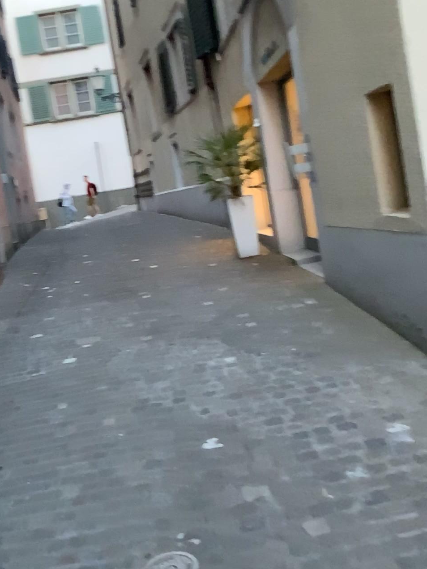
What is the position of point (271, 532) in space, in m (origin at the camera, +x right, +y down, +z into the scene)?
(0.20, 0.85, 2.57)

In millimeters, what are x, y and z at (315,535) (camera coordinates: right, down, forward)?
(343, 844, 2512)

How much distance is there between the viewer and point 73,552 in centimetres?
260

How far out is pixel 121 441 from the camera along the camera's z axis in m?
3.50

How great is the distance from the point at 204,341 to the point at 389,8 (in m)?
2.48

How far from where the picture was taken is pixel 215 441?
334cm

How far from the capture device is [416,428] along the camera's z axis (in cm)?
317

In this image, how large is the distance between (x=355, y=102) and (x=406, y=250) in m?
0.99

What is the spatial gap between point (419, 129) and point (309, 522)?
2.04m

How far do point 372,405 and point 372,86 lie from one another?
178 centimetres

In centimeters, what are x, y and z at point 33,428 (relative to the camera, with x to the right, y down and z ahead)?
(-96, 76, 384)

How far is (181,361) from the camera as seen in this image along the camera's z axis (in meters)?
4.62

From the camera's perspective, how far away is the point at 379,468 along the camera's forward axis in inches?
114

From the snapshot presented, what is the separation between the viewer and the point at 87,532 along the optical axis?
2720 mm

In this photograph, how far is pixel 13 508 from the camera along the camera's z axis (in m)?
2.98

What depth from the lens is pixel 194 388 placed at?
4084 millimetres
